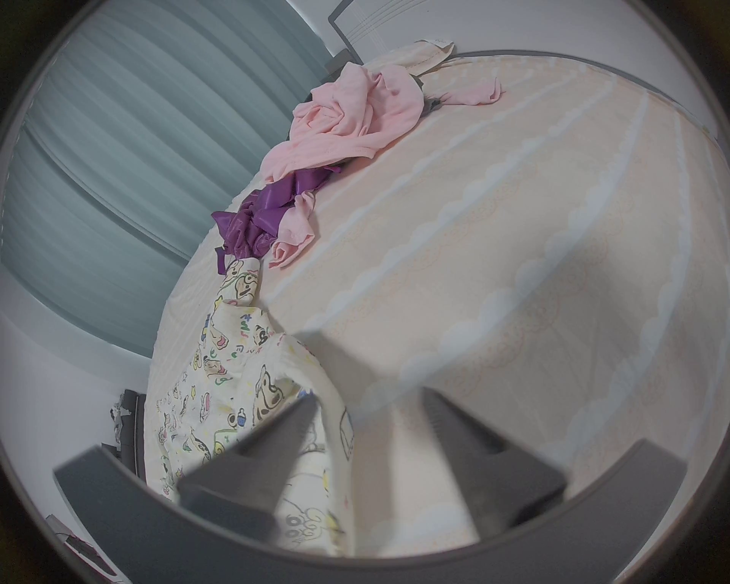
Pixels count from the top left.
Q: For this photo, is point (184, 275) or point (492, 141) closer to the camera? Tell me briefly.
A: The closer one is point (492, 141).
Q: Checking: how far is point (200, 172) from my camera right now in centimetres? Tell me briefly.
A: It's roughly 89.3 cm from the lens.
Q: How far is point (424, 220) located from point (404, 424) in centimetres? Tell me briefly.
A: About 14.3 cm.
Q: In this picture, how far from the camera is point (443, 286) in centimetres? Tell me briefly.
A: 11.9 cm or so.
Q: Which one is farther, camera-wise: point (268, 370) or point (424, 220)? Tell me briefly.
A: I think point (424, 220).
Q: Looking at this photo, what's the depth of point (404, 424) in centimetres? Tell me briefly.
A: Its depth is about 9.5 cm.
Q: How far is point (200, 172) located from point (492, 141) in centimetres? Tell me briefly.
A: It comes to 151.1 cm.
